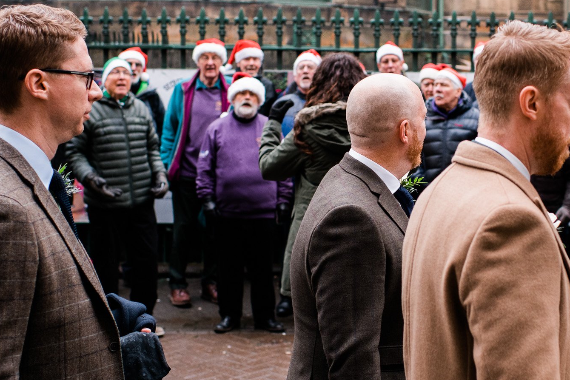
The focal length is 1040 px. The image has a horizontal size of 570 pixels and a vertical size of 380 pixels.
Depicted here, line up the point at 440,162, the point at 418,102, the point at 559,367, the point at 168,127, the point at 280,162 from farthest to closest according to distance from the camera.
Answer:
the point at 168,127 > the point at 440,162 > the point at 280,162 > the point at 418,102 > the point at 559,367

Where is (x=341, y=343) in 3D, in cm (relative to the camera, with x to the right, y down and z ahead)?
(16, 43, 292)

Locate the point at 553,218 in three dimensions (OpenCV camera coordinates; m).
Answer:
(0.67, 0.07, 2.57)

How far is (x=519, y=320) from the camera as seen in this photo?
2017 mm

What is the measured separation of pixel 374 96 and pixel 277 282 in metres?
7.53

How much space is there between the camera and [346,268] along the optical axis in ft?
9.71

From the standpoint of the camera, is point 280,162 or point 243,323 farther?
point 243,323

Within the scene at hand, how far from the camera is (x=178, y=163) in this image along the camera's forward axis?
364 inches

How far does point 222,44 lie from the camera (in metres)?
9.63

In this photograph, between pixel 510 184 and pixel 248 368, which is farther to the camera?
pixel 248 368

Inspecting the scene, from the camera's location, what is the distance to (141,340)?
2.65 m

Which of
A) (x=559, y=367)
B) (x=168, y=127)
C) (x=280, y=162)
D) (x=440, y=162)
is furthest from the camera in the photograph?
(x=168, y=127)

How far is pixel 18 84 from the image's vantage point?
2.49 m

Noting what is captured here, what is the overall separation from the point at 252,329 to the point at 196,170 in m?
1.54

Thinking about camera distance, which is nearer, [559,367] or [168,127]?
[559,367]

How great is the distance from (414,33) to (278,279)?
285cm

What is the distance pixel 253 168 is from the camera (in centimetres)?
819

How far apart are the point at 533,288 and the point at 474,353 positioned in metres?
0.17

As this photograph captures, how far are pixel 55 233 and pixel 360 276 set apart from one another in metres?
0.93

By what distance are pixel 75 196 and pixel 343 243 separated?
281 inches

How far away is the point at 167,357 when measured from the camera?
7593 millimetres

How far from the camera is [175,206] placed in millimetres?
9499

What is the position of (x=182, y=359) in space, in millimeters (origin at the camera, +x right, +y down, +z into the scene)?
(-731, 1217, 7537)
